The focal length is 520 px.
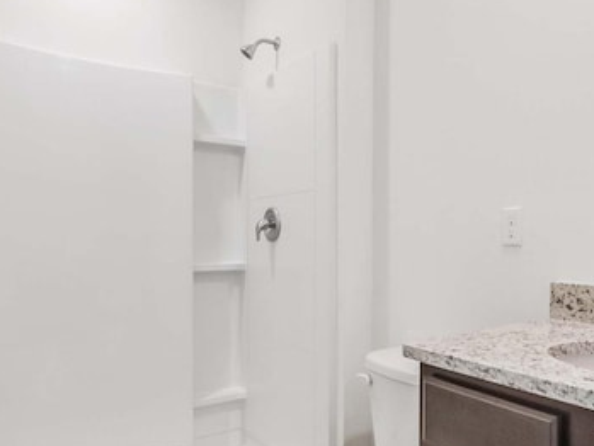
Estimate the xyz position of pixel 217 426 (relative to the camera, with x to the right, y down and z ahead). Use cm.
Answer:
(-36, 95, 253)

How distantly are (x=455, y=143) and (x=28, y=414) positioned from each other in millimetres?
1845

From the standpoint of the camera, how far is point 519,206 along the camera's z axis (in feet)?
4.56

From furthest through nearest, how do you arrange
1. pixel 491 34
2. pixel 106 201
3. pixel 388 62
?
pixel 106 201 → pixel 388 62 → pixel 491 34

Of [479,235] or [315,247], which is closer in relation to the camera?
[479,235]

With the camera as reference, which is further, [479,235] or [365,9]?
[365,9]

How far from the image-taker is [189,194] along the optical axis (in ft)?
7.94

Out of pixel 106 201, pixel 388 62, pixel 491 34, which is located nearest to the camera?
pixel 491 34

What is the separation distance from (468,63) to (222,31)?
1468 mm

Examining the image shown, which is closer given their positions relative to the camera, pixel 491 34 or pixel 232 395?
pixel 491 34

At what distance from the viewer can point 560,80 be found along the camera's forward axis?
50.8 inches

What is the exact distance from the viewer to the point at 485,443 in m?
0.86

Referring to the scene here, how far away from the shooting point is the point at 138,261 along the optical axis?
2.33m

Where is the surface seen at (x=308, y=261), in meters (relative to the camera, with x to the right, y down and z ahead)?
(0.06, 0.15, 2.04)

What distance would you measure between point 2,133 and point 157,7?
2.88ft

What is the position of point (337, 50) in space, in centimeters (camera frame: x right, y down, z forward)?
(16, -63, 193)

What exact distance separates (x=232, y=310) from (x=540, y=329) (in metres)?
1.68

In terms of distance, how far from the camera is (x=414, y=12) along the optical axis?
1.80m

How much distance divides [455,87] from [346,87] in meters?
0.43

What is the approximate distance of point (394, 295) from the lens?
6.17 ft

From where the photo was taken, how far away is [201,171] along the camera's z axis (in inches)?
101

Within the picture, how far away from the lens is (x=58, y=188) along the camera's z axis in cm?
221

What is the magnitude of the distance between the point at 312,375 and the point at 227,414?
75 cm
